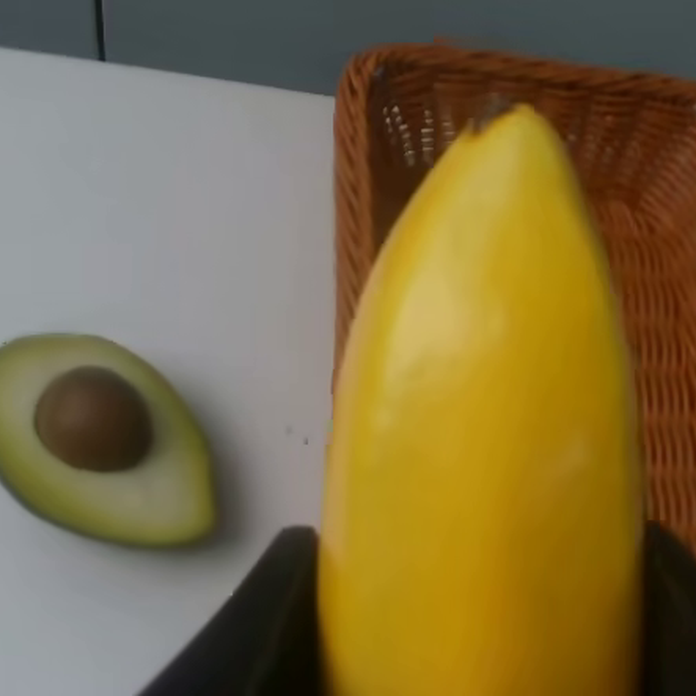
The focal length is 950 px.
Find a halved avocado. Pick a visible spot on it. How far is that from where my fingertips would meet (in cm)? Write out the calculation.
Where the fingertips would meet: at (469, 555), depth ≈ 12.4 cm
Halved avocado: at (96, 437), depth ≈ 31.7 cm
Forward = object depth - fingertip depth = 31.7 - 12.4 = 19.3 cm
Right of the fingertips ≈ -11.8 cm
Down from the fingertips ≈ 0.8 cm
Distance = sqrt(forward^2 + right^2 + down^2) = sqrt(19.3^2 + (-11.8)^2 + 0.8^2) = 22.6 cm
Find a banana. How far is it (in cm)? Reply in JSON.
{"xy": [481, 415], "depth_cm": 8.0}
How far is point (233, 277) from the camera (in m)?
0.408
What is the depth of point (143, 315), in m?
0.388
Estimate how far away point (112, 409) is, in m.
0.320
